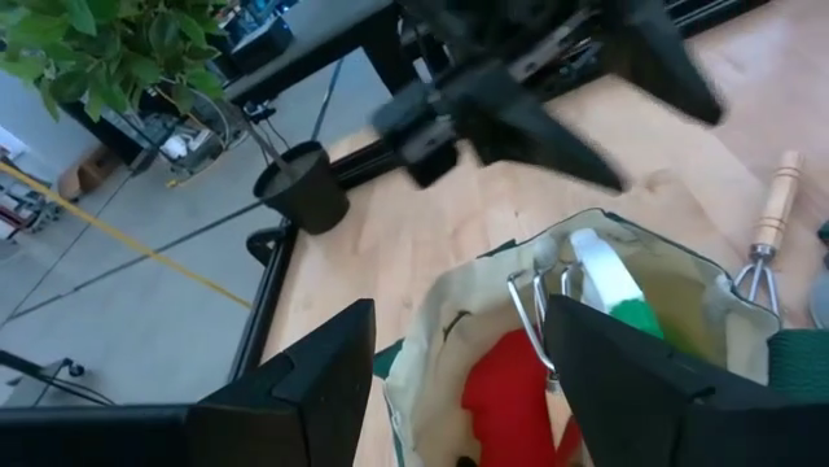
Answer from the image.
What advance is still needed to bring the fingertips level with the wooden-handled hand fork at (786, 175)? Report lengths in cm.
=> 22.2 centimeters along the approach axis.
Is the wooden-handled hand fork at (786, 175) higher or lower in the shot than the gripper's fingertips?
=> The wooden-handled hand fork at (786, 175) is higher in the shot.
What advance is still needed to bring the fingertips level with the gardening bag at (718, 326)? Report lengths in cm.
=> 5.9 centimeters along the approach axis.
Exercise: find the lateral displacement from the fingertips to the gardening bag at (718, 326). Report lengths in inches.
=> 4.7 inches to the right.
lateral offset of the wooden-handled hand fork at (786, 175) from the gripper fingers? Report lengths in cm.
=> From here, 27.4 centimeters to the right.
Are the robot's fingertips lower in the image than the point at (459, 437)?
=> No.
